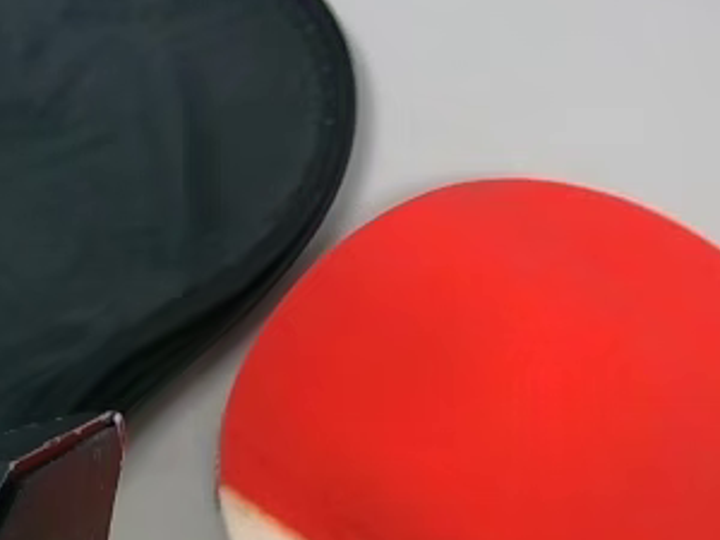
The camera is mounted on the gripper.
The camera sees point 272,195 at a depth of 266 mm.
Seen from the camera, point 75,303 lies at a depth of 235 mm.
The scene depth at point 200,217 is 257 mm.
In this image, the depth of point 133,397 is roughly 229 mm.
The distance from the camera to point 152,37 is 290 mm.
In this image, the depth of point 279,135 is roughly 278 mm.
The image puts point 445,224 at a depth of 263 mm.
